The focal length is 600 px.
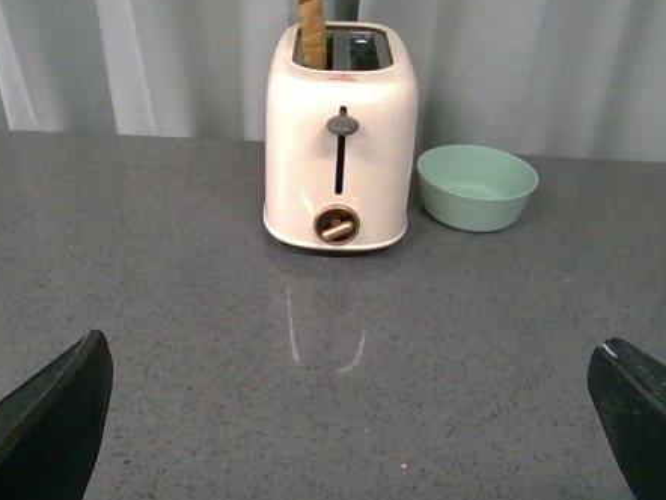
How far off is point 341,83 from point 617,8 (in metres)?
0.38

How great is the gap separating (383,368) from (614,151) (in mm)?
494

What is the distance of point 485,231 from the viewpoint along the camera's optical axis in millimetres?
602

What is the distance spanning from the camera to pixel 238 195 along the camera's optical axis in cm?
65.5

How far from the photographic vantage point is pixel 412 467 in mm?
374

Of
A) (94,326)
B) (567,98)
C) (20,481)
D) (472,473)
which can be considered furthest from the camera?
(567,98)

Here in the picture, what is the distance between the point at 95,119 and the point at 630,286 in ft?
2.15

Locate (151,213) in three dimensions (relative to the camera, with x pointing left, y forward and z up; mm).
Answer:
(189, 612, 38)

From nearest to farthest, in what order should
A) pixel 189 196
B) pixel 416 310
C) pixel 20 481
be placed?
pixel 20 481 → pixel 416 310 → pixel 189 196

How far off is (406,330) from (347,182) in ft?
0.42

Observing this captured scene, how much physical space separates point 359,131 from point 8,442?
0.43 metres

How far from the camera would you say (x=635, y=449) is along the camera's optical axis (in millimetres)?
92

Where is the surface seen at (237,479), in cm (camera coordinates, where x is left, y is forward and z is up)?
(5.7, 35.9, -13.7)

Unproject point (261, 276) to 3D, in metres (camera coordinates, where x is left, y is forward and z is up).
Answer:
(0.064, 0.531, -0.023)

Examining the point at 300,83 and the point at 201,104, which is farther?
the point at 201,104

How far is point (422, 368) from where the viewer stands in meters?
0.45

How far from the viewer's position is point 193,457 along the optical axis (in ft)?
1.22

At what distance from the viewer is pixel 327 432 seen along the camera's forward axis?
393mm

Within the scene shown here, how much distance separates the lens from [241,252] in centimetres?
56.1

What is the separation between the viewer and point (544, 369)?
0.45 meters

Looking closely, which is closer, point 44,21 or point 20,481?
point 20,481

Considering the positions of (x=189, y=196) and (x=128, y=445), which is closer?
(x=128, y=445)

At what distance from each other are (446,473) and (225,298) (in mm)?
225
